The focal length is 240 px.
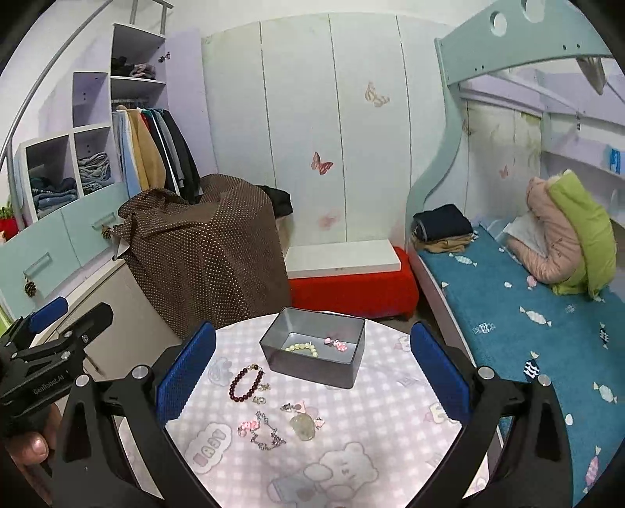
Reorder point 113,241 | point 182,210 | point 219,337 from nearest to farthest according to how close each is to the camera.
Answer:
1. point 219,337
2. point 113,241
3. point 182,210

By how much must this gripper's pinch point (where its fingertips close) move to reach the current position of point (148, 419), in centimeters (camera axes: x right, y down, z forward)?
(-4.7, 0.9, -8.6)

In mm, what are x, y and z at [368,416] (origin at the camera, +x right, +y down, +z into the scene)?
(77, 223, 271)

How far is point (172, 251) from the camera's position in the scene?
0.736 meters

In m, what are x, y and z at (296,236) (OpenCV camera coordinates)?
(-0.101, -0.113, 1.505)

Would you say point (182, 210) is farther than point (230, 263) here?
Yes

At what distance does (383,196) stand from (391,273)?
0.462 m

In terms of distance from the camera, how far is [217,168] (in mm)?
1313

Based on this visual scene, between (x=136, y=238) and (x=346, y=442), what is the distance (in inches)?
36.79

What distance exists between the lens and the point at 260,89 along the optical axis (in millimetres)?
1098

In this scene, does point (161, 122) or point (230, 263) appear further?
point (161, 122)

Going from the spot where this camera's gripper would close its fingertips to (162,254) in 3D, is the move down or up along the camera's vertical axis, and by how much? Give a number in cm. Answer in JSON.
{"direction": "up", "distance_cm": 3.6}

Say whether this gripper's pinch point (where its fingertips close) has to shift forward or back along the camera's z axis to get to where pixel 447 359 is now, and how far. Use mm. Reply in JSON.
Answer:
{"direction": "back", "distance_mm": 56}

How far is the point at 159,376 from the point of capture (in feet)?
0.206

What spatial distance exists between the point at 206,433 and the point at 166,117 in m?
1.400

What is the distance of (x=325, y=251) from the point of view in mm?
1423

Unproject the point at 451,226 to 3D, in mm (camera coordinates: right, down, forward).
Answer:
(732, -149, 1117)

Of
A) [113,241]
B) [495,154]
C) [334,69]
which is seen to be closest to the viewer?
[113,241]

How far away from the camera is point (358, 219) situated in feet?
4.675

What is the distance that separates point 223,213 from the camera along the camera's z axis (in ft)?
2.566

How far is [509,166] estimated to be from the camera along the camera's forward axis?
112.2 cm

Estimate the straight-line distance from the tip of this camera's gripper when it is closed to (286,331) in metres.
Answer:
0.310

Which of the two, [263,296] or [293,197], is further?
[293,197]

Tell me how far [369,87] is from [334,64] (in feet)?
0.772

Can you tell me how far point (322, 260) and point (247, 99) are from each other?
3.352ft

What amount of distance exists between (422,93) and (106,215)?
1.669 m

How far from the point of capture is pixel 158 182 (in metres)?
0.935
